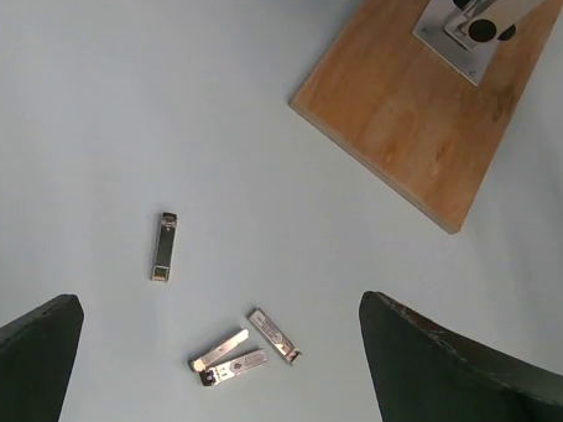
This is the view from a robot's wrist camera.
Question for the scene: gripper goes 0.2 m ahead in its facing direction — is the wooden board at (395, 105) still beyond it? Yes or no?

yes

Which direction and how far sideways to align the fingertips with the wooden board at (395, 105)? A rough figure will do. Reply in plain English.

Close to 0.18 m right.

